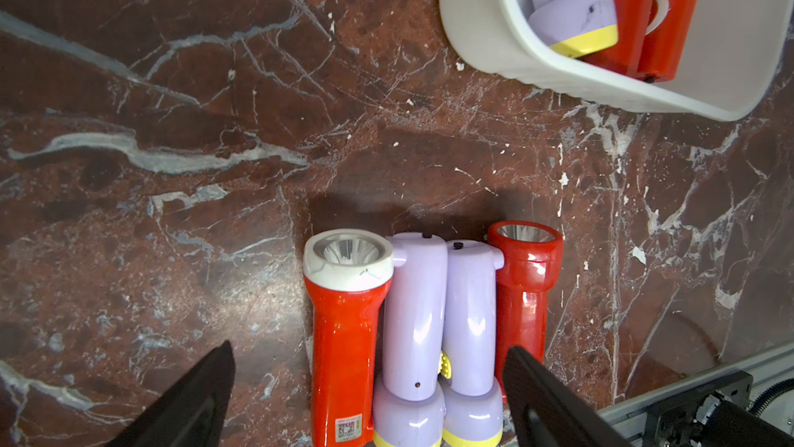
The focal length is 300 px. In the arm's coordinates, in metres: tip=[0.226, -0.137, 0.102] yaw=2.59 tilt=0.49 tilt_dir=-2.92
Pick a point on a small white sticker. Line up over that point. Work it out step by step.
Small white sticker: pixel (348, 429)
Where the gripper would land: (328, 291)
Error right in the picture ≈ 0.013 m
Error up in the picture ≈ -0.086 m
Picture right, in the arm's axes = (cos(yaw), sin(yaw)) = (cos(2.59), sin(2.59)) = (-0.852, 0.524)
Picture up, in the arm's axes = (-sin(yaw), cos(yaw)) = (-0.524, -0.852)
Move = error right × picture right + error up × picture up = 0.013 × (-0.852, 0.524) + (-0.086) × (-0.524, -0.852) = (0.034, 0.080) m
Target = tip + move = (0.226, -0.137) + (0.034, 0.080) = (0.260, -0.057) m
Distance to move = √(0.034² + 0.080²) = 0.087 m
Lined up already (within 0.02 m)? 0.087 ≥ 0.02, so no
